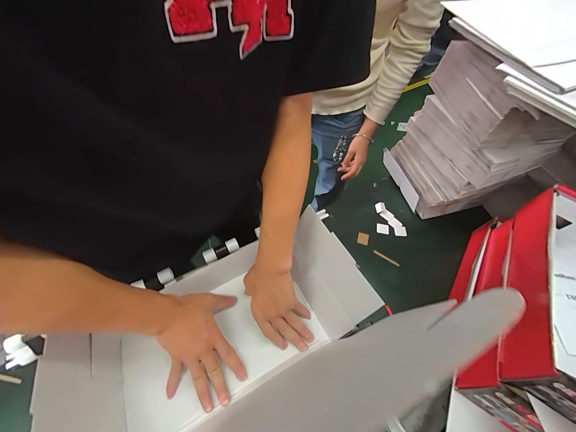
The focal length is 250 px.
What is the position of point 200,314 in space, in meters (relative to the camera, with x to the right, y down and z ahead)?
(-0.136, 0.153, 0.391)

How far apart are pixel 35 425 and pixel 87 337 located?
0.133 m

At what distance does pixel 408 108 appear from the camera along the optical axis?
125.9cm

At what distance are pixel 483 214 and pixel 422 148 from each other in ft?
0.760

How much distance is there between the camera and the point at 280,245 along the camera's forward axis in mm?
354

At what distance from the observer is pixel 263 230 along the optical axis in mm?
358

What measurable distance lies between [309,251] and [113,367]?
365 millimetres

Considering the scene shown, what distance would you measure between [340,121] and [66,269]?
2.341 ft

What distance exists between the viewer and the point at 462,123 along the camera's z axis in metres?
0.435

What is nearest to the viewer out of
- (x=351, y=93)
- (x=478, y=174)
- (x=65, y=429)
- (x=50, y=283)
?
(x=50, y=283)

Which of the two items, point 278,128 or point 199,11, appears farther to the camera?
point 278,128

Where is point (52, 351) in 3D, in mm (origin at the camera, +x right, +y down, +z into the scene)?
(-289, 166, 310)

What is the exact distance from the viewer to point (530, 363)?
263 mm

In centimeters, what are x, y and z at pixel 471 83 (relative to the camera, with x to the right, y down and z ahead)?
(29.5, -21.2, 40.7)

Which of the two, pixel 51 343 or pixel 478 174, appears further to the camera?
pixel 478 174

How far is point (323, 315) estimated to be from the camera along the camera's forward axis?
0.435 metres

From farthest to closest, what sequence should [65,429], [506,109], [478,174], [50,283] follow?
[478,174] > [506,109] > [65,429] > [50,283]

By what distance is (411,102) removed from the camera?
1.233 metres

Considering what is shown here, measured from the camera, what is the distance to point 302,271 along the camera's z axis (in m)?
0.461

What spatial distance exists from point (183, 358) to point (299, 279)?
223 mm

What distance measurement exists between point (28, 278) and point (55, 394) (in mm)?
159

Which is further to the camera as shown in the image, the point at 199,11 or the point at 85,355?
the point at 85,355

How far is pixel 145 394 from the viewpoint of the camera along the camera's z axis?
40.1cm
